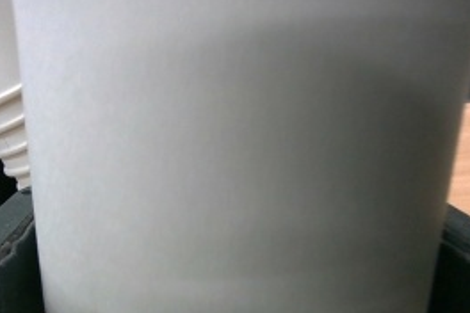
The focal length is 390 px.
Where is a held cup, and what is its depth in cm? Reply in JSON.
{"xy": [235, 175], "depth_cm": 5.0}
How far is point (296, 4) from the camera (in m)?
0.04
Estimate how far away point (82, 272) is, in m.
0.06
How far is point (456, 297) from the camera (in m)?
0.07
